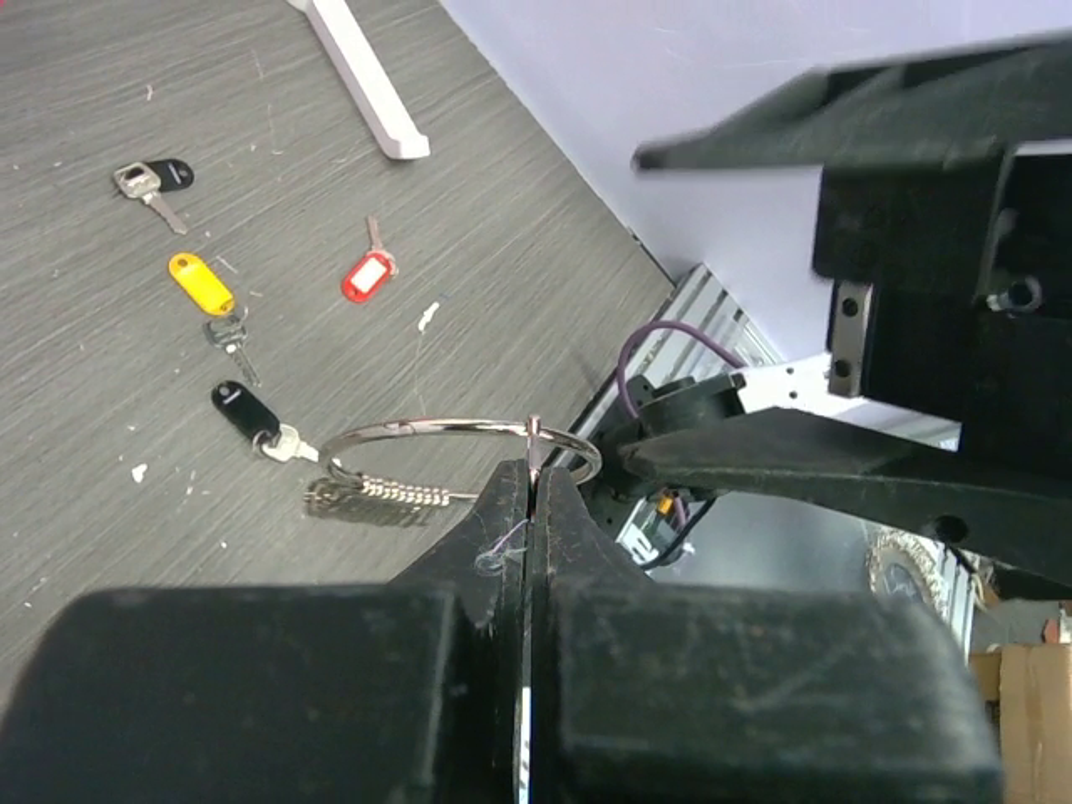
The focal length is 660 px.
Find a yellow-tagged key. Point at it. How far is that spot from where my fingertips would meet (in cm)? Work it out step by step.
Where the fingertips would meet: at (526, 479), depth ≈ 14.9 cm
Yellow-tagged key: at (195, 277), depth ≈ 42.9 cm
Ahead = object depth - fingertip depth = 42.9 - 14.9 = 28.0 cm
Right of the fingertips ≈ -22.2 cm
Down from the fingertips ≈ -10.1 cm
Distance = √(ahead² + right² + down²) = √(28.0² + (-22.2)² + (-10.1)²) = 37.1 cm
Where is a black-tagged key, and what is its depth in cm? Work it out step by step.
Position in the image: (247, 414)
Edges: (219, 386), (273, 440)
Apparent size = √((273 - 219)² + (440 - 386)²) = 76 px
Real size ≈ 4.9 cm
Depth = focal length · real size / apparent size = 660 · 4.9 / 76 = 42.6 cm
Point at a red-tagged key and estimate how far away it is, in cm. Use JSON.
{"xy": [371, 275], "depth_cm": 50.4}
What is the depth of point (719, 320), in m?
0.752
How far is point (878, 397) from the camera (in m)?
0.205
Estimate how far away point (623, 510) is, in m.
0.565
